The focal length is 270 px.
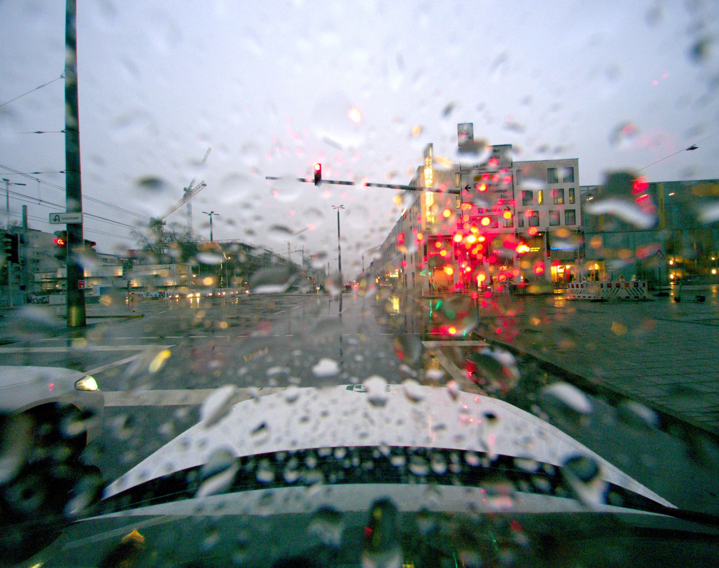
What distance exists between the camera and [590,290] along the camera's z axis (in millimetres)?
15572

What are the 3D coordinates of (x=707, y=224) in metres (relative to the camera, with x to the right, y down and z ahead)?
(59.51, -9.94, 46.66)

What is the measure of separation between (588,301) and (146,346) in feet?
67.7

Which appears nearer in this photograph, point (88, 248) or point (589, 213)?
point (88, 248)

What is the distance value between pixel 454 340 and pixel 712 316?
8.43 meters

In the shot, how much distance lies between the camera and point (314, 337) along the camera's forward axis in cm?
771

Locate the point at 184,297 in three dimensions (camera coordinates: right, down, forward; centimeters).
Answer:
(-3912, 318, 5859)

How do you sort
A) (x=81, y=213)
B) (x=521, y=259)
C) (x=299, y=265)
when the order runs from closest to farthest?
(x=81, y=213) → (x=299, y=265) → (x=521, y=259)

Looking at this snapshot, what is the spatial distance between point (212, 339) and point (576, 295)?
19737mm

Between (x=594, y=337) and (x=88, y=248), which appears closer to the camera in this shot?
(x=594, y=337)

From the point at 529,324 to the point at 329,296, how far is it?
32912 mm

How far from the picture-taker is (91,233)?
10.3 metres

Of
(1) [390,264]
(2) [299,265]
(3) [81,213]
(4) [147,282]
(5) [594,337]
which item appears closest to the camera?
(5) [594,337]

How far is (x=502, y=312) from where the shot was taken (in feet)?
38.7

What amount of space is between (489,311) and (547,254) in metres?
40.5

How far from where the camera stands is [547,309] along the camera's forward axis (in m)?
12.1

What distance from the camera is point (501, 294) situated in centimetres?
2414

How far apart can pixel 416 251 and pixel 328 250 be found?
18.1 metres

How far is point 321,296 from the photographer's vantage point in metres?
39.6

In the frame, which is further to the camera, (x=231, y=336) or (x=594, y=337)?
(x=231, y=336)

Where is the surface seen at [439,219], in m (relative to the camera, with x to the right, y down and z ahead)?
(3.07, -2.54, 10.98)

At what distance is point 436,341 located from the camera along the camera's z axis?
6.95 meters

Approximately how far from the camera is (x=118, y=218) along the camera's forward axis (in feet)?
35.6
